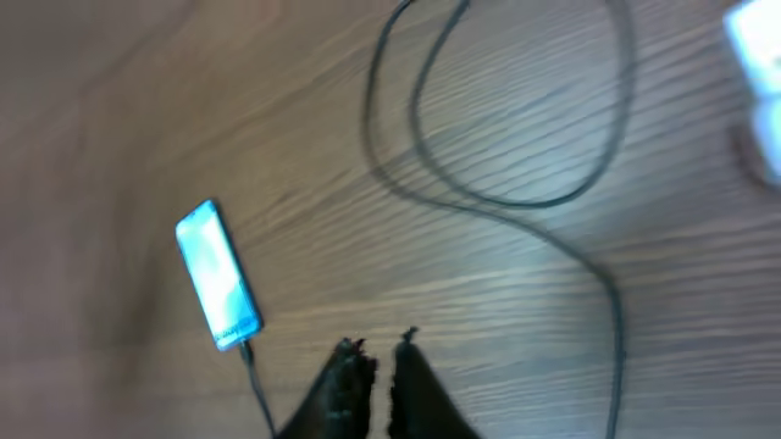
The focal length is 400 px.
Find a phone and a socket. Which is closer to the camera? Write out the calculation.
Phone: pixel (219, 274), depth ≈ 44.5 cm
Socket: pixel (757, 49), depth ≈ 22.1 cm
Compare the depths: 22.1 < 44.5
Closer to the camera: socket
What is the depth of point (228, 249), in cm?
44.0
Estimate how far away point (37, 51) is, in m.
0.611
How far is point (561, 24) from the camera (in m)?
0.287
